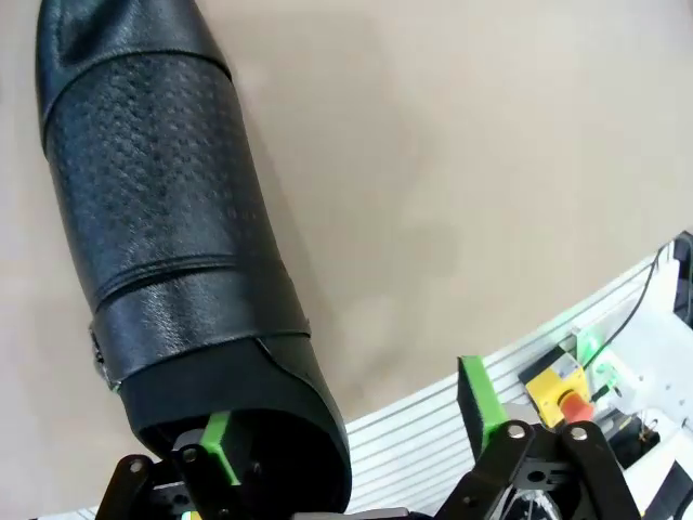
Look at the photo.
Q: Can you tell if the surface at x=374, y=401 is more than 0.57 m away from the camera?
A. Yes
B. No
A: B
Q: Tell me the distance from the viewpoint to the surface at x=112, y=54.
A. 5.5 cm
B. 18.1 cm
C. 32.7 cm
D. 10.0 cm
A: D
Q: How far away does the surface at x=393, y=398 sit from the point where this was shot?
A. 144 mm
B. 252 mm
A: B
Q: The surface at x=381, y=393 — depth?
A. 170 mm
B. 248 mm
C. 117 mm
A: B
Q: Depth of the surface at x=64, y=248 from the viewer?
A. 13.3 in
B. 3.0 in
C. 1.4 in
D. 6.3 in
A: D
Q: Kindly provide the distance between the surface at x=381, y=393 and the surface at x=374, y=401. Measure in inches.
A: 0.3 in
